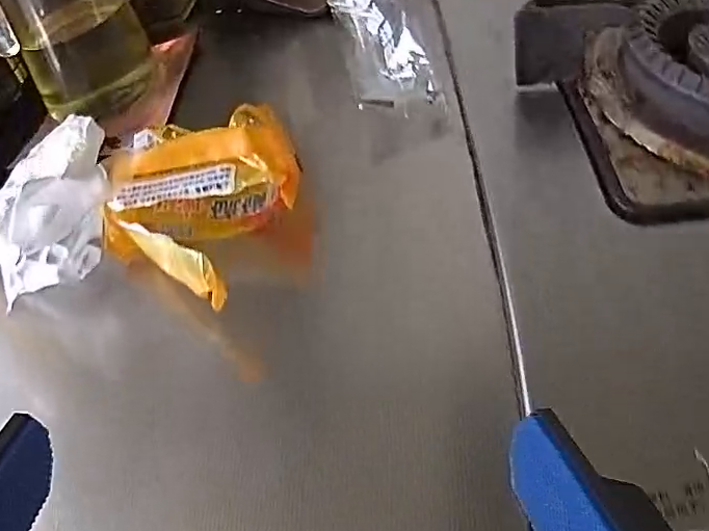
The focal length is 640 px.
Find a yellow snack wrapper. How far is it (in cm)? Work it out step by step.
Location: (228, 181)
Edge pixels: (144, 148), (261, 229)
Span in the image = √((261 - 144)² + (229 - 148)²) = 142 px
Physical span ≈ 6.5 cm
Distance = focal length × physical span / span in the image = 640 × 6.5 / 142 = 29.3 cm
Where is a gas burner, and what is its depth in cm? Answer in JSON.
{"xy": [707, 105], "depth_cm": 23.4}
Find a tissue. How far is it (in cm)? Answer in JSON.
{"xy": [37, 228], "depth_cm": 28.2}
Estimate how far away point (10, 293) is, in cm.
29.4
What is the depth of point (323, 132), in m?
0.330
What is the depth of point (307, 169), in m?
0.314
